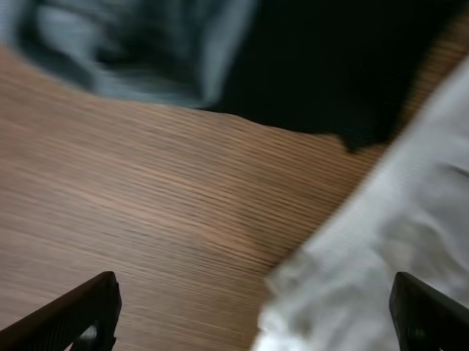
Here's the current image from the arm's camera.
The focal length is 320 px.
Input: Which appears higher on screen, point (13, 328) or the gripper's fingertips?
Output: the gripper's fingertips
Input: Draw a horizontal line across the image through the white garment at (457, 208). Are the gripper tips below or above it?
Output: below
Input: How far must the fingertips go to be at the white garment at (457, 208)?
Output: 4.9 inches
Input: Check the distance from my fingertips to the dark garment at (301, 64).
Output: 3.1 inches
